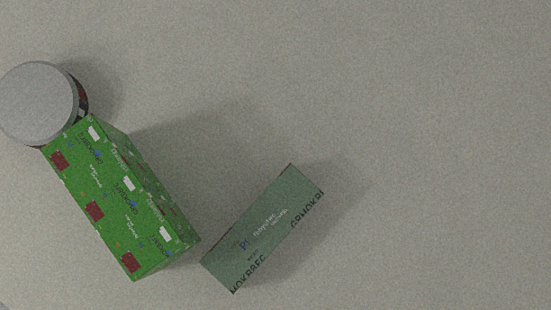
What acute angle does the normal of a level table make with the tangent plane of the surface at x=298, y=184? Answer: ~90°
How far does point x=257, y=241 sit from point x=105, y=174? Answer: ~14.9 cm
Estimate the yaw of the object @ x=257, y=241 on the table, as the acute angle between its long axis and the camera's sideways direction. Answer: ~48°
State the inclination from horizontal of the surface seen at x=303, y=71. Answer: ~0°
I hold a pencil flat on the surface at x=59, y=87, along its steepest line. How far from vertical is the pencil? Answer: ~90°
